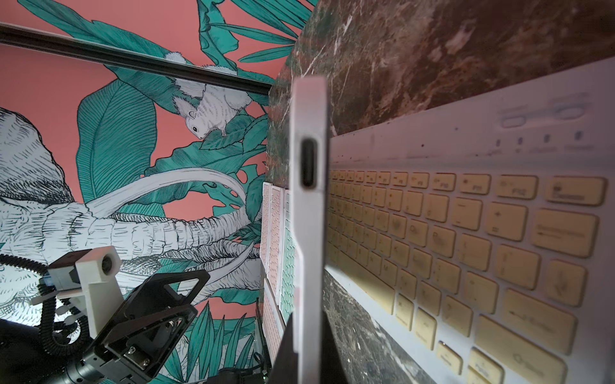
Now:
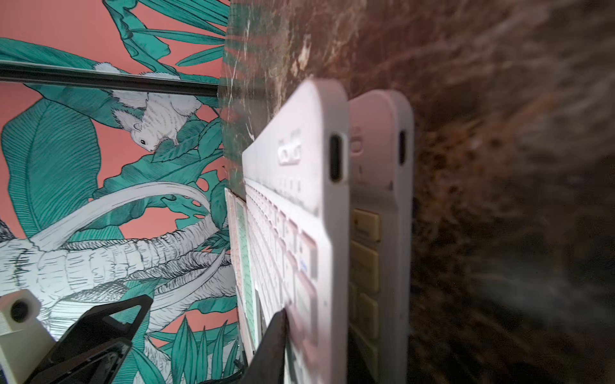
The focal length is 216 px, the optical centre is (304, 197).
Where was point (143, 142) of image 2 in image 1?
[195, 129]
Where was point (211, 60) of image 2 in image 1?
[273, 58]
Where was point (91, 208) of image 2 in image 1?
[142, 183]
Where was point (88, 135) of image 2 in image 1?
[149, 117]
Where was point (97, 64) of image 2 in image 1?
[168, 53]
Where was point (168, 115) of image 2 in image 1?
[220, 107]
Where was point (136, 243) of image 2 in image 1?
[175, 223]
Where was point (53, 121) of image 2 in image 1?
[122, 100]
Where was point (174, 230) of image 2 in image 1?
[210, 216]
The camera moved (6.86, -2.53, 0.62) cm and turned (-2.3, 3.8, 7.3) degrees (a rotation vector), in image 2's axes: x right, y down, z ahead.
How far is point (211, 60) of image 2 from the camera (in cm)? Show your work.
Match in image 1: (273, 58)
Lens distortion: small, but non-square pixels can throw off triangulation
Estimated depth ≈ 54.6 cm
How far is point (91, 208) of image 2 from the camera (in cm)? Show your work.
Match in image 1: (142, 183)
Lens distortion: small
With the camera's turn undone = (142, 183) rotated by (2.3, -3.8, -7.3) degrees = (117, 196)
Parallax in x = 117 - 91 = 26 px
Pixels from centre = 117 - 304 = -187 px
Depth = (focal length · move right - pixels from centre · move ahead) / parallax = (216 · 6.86 - (-187) · 0.62) / 26 = (1481.76 - (-115.94)) / 26 = 1597.7 / 26 = 61.5 cm
